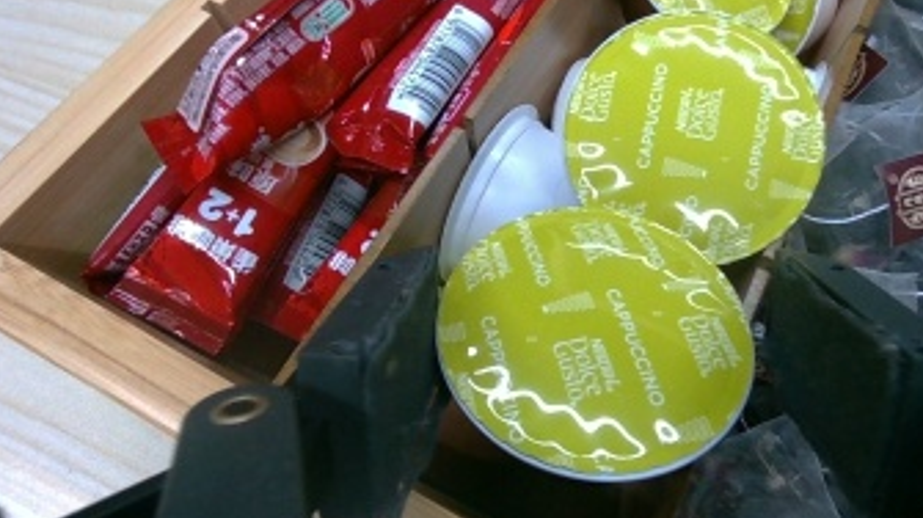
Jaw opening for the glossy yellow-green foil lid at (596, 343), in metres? That'd be about 0.04 m.
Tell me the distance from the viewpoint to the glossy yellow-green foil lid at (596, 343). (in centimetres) 8 cm or so.
